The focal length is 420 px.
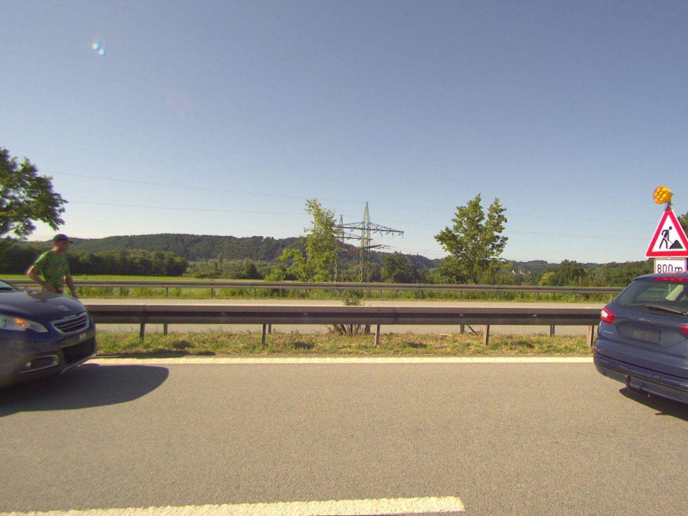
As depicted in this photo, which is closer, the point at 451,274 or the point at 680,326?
the point at 680,326

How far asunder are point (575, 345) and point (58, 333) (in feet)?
24.7

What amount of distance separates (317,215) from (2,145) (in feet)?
58.9

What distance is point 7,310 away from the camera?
4265mm

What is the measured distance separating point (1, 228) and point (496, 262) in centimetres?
2827

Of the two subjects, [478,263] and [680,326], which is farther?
[478,263]

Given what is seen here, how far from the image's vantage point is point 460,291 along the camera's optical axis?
23035 mm

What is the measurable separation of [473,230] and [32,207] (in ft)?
89.2

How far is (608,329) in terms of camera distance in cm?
453

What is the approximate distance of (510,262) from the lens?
25.2 m

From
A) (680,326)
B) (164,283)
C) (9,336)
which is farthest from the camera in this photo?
(164,283)

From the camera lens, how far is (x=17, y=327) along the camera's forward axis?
4.30 m

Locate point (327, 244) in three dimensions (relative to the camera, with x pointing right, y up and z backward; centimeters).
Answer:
(-92, 78, -2439)

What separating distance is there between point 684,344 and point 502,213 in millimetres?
25186

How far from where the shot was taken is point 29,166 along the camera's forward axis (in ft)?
82.2

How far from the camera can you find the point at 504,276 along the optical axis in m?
24.5

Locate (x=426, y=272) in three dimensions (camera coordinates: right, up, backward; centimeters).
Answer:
(582, -97, -2948)

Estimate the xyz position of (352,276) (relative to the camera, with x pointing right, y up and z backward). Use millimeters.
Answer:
(506, -1017, -23720)

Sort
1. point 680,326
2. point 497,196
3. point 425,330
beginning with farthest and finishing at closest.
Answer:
point 497,196, point 425,330, point 680,326

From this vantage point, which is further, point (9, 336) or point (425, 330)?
point (425, 330)

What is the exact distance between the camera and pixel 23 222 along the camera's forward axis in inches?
927

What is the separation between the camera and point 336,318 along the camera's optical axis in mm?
7020

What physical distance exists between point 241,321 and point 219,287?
1716 cm
